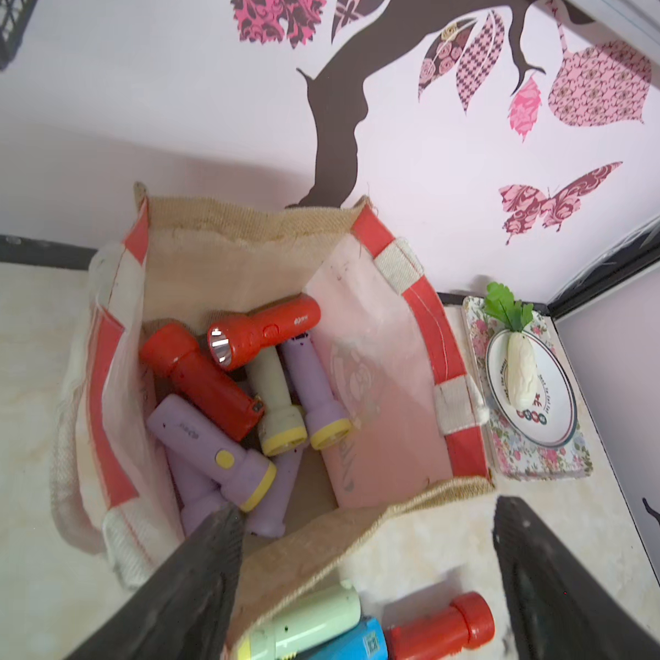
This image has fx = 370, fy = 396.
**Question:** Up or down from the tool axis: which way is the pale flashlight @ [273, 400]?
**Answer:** down

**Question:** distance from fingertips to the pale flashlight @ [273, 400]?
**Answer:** 0.291 m

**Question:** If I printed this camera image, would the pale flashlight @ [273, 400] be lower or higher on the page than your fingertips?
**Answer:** higher

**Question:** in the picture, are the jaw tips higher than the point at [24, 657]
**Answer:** yes

